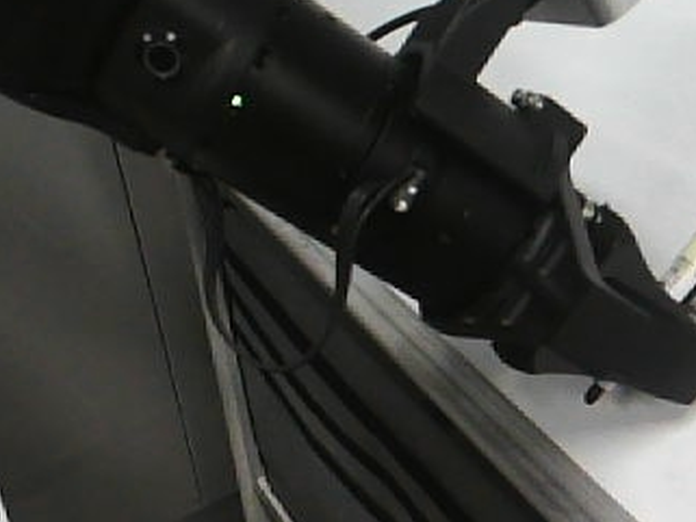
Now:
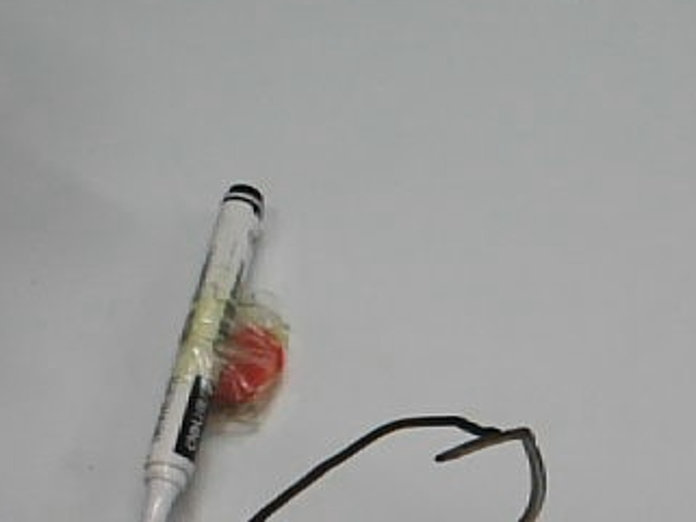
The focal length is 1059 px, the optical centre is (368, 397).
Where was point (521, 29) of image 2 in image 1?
out of view
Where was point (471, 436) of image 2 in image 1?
out of view
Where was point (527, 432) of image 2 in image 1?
out of view
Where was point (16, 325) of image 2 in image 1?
hidden
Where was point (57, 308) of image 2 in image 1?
hidden
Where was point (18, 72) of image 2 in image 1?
out of view
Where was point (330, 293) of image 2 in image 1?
out of view
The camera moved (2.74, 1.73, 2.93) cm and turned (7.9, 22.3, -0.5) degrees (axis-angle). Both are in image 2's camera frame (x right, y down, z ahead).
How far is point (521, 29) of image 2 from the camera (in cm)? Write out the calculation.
In image 1: out of view, so can't triangulate
Depth ~ 38.8 cm
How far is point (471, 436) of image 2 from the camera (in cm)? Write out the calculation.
In image 1: out of view, so can't triangulate
Depth ~ 32.1 cm
